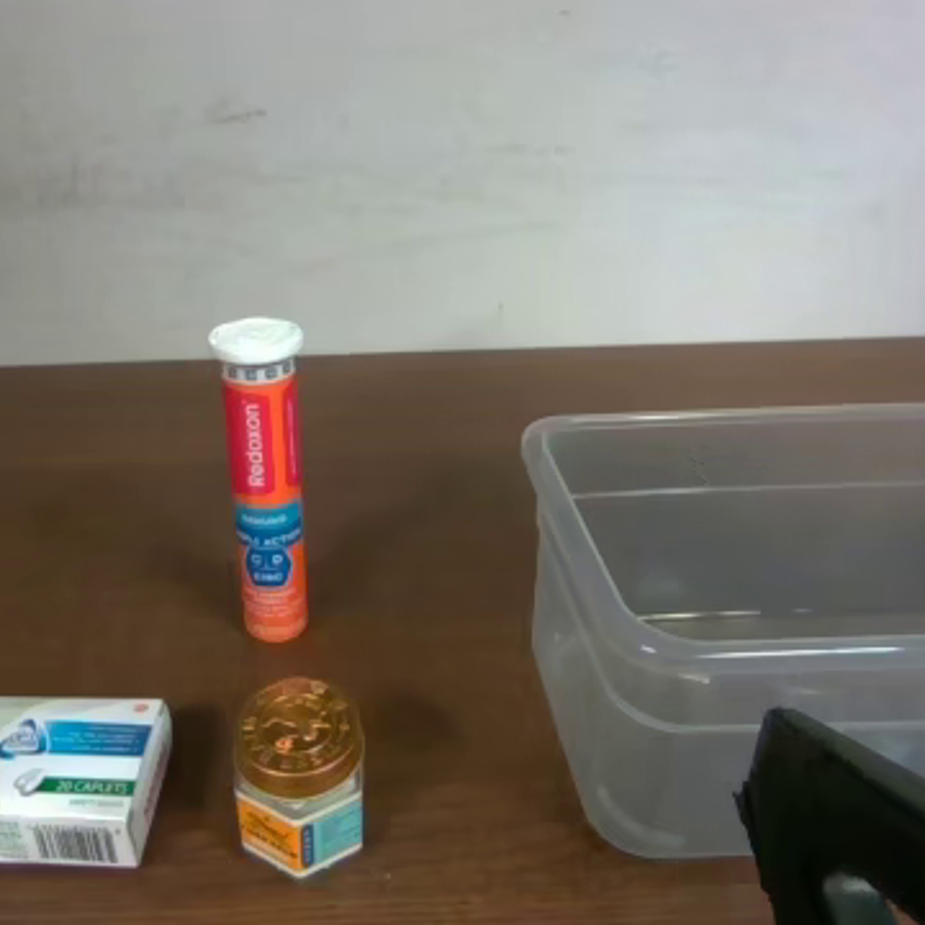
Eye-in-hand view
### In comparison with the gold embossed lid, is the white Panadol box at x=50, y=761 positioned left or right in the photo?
left

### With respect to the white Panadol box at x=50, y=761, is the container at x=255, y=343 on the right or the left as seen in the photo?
right

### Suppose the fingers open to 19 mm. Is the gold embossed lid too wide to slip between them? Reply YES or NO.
YES

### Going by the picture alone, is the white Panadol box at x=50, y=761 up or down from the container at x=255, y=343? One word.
down

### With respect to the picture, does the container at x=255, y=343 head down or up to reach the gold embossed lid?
down

